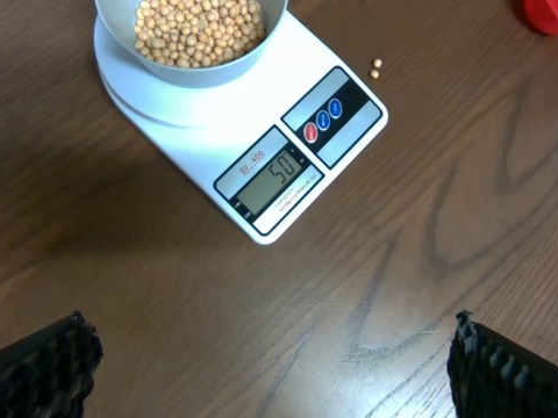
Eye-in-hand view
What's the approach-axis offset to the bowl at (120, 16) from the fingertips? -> 0.202 metres
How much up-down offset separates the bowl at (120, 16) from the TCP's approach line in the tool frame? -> up by 0.078 metres
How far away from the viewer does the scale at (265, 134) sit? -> 0.285 metres
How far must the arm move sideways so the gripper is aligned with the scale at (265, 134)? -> left by 0.008 metres
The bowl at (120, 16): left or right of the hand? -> left
